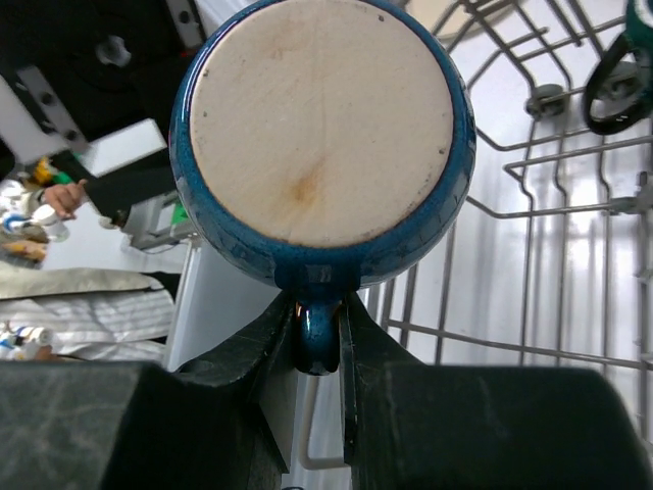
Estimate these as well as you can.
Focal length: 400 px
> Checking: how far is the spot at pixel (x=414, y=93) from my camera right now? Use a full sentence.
From the lens, the spot at pixel (x=414, y=93) is about 3.8 in away.
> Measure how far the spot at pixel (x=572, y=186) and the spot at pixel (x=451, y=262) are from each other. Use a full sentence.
The distance from the spot at pixel (x=572, y=186) to the spot at pixel (x=451, y=262) is 4.9 in.
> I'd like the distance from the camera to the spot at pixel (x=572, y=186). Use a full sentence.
From the viewpoint of this photo, the spot at pixel (x=572, y=186) is 13.2 in away.
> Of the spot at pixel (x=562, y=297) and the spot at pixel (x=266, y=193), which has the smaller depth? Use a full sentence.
Weighing the spot at pixel (x=562, y=297) against the spot at pixel (x=266, y=193) for camera distance, the nearer is the spot at pixel (x=266, y=193).
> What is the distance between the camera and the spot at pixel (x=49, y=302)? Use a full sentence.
Looking through the camera, the spot at pixel (x=49, y=302) is about 34.1 in away.
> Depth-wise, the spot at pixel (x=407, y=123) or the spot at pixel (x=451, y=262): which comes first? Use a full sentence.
Between the spot at pixel (x=407, y=123) and the spot at pixel (x=451, y=262), the one more in the foreground is the spot at pixel (x=407, y=123).
